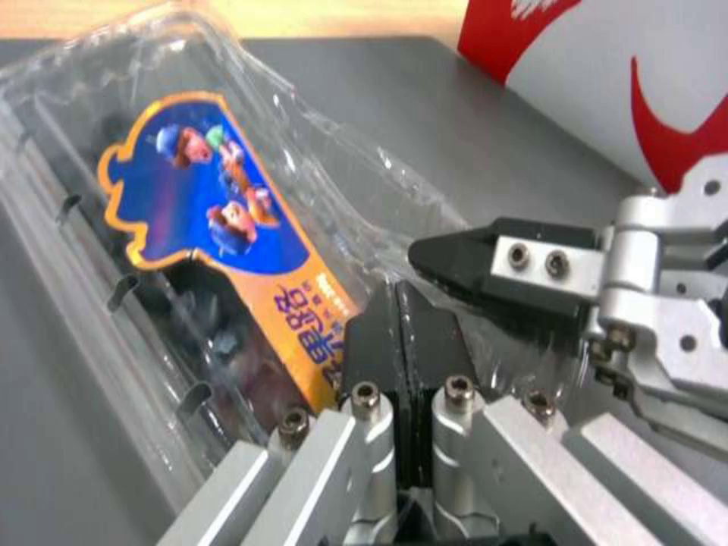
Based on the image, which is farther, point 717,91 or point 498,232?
point 717,91

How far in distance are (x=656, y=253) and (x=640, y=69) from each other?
194 mm

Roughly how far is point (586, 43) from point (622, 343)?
23.3 cm

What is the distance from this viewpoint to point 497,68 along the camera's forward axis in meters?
0.353

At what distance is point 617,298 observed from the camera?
11.6 cm

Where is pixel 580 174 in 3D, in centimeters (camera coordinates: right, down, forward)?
(16.3, -5.9, 27.4)

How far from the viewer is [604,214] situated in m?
0.249

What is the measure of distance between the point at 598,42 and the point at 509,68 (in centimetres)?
8.5

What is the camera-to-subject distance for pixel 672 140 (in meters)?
0.249

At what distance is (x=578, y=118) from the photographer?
29.9 cm

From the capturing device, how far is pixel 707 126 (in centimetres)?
23.1

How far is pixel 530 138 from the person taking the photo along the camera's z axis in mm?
294

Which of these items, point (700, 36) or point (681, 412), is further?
point (700, 36)

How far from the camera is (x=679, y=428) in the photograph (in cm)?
11.4

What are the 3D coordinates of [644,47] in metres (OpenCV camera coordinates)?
(0.188, -0.116, 0.242)

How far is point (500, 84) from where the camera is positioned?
0.352 m

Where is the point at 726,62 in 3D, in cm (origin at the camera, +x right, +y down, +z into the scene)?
(21.0, -9.4, 21.2)

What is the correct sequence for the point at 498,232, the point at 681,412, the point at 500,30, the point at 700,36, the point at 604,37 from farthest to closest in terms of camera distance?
1. the point at 500,30
2. the point at 604,37
3. the point at 700,36
4. the point at 498,232
5. the point at 681,412

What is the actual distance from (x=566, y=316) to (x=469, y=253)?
1.62 inches

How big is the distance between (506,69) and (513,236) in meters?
0.251

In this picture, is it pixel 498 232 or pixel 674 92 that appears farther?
pixel 674 92

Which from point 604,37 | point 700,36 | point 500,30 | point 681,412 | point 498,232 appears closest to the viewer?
point 681,412

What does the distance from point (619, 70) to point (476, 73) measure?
0.428 ft
